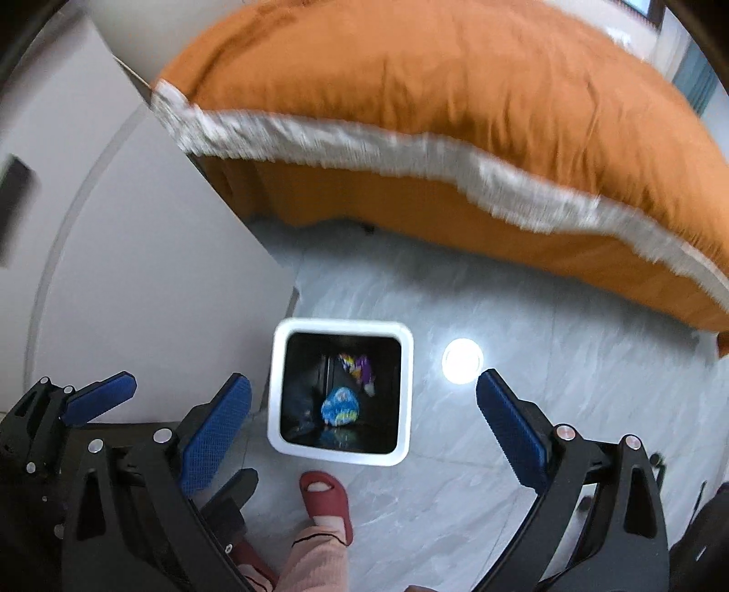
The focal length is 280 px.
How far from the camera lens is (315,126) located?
34.6 cm

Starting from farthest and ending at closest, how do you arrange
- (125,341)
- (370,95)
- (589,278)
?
(589,278) → (370,95) → (125,341)

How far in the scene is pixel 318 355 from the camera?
608 mm

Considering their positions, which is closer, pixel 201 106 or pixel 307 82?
pixel 307 82

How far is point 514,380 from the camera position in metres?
0.618

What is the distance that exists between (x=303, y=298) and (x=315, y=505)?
54.7 cm

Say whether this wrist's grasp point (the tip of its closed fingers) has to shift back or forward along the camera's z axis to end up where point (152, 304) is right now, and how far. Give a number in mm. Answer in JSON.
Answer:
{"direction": "forward", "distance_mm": 130}

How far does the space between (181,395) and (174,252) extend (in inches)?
8.24

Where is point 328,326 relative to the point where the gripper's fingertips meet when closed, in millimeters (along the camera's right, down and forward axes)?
(-54, 4, 284)

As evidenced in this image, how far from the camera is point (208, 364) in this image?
392 mm

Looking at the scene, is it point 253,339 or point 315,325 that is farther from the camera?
point 253,339

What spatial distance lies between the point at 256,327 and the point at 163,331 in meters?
0.251

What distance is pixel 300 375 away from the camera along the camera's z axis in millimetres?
491

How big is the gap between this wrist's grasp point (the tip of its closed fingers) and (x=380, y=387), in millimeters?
500

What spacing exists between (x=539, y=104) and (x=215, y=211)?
479mm

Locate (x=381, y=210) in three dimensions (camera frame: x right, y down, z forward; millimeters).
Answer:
(37, -185, 555)

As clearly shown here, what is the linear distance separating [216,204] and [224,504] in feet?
1.205

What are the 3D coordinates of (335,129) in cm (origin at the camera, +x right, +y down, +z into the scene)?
(-4.0, -24.4, 34.7)

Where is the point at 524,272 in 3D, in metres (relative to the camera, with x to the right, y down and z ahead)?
(0.456, -0.077, 0.699)

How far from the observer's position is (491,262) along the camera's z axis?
71.9cm

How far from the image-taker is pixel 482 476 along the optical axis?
1.816 ft

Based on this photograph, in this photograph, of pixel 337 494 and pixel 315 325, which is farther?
pixel 337 494

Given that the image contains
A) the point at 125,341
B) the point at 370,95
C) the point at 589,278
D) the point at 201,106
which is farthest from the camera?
the point at 589,278

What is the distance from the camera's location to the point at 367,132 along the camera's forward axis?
340 millimetres

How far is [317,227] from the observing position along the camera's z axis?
2.667ft

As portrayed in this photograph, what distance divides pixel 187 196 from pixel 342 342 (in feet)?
1.181

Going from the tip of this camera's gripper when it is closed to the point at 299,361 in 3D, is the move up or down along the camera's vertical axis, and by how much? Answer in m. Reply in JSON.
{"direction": "down", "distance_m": 0.073}
